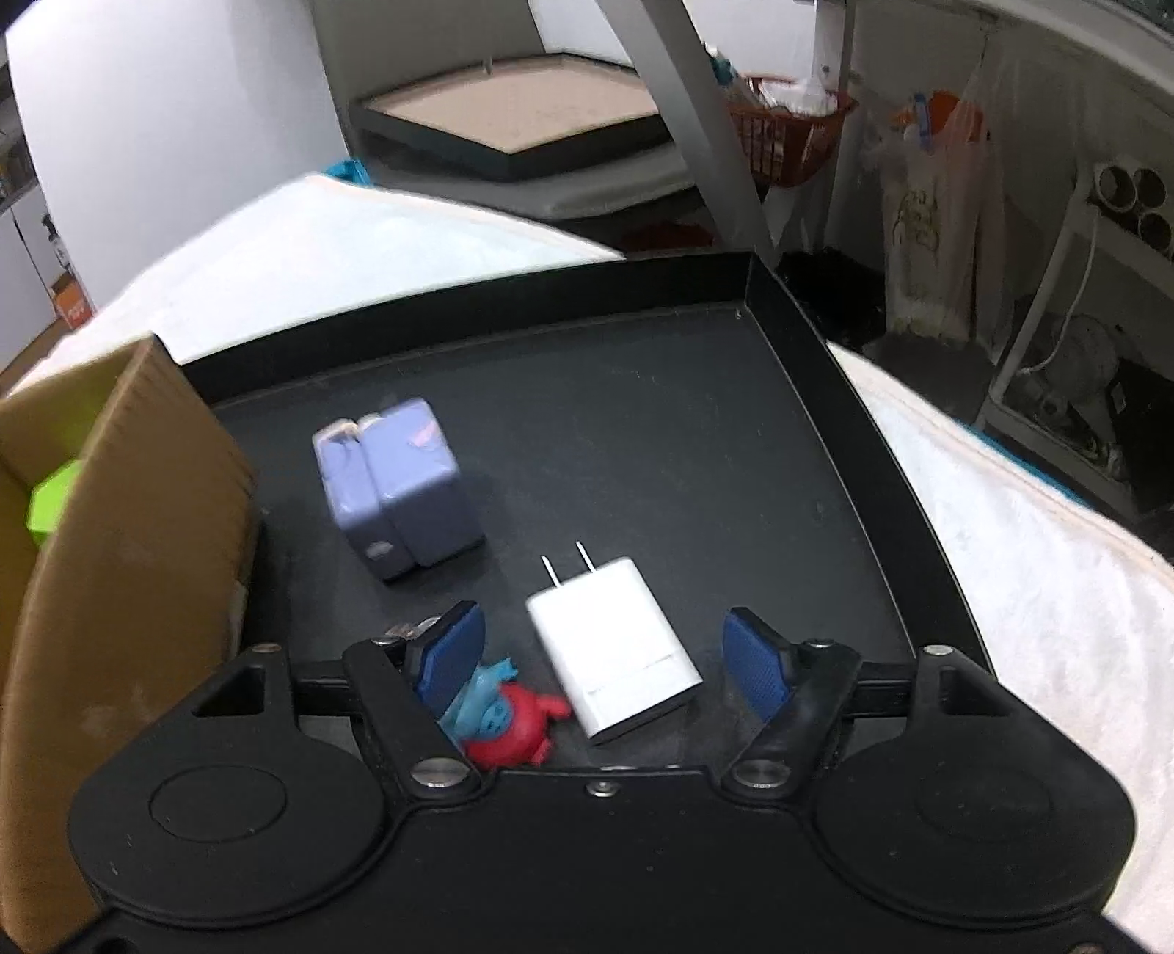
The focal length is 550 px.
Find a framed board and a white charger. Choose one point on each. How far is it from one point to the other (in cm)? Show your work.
Framed board: pixel (514, 118), depth ≈ 55.3 cm
White charger: pixel (613, 650), depth ≈ 14.5 cm
Gap in the image plane ≈ 49.9 cm
Depth gap = 55.3 - 14.5 = 40.8 cm
Straight-line distance = √(gap in the image plane² + depth gap²) = √(49.9² + 40.8²) = 64.5 cm
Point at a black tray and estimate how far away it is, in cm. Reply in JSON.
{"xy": [839, 386], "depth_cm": 19.3}
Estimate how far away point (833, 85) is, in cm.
47.6
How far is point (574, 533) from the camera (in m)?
0.191
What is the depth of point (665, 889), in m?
0.040
